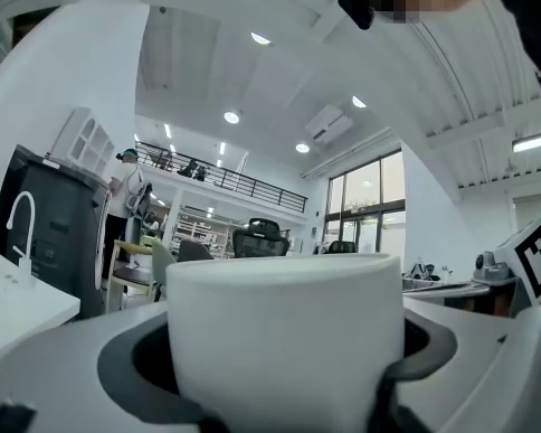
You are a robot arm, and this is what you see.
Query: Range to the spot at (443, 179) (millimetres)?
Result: 1810
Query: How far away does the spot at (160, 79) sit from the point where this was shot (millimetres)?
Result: 4542
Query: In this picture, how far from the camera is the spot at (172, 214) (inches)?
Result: 203.2
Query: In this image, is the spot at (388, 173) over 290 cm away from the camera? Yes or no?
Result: Yes.
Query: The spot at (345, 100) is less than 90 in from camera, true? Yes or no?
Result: No.
